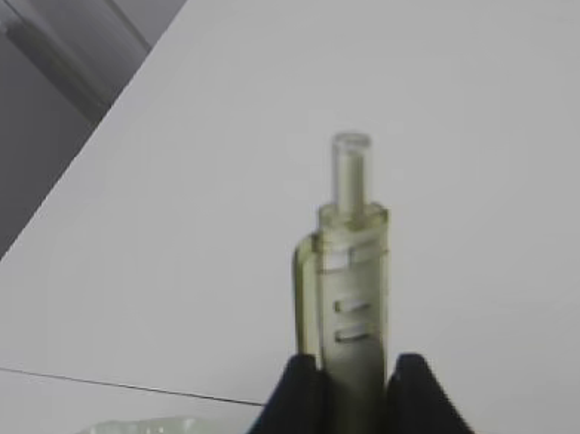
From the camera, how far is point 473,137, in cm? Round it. 47 cm
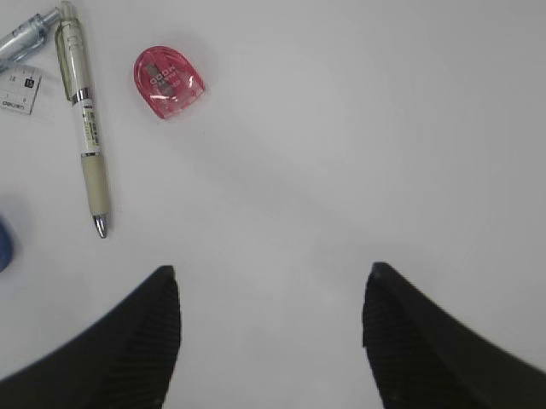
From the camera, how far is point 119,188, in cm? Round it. 28 cm
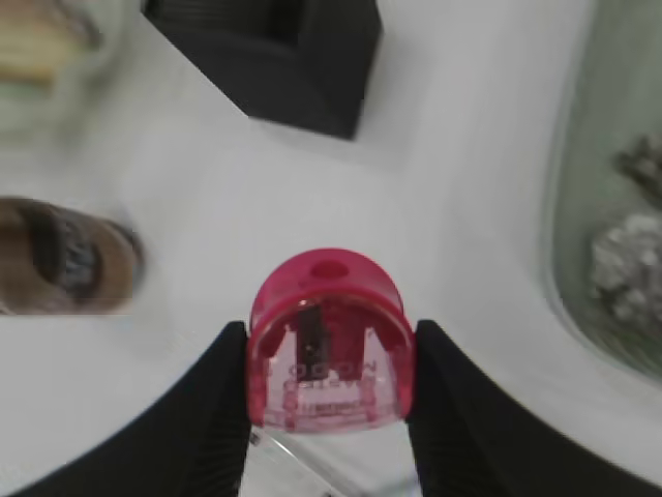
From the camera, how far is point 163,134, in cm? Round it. 34 cm
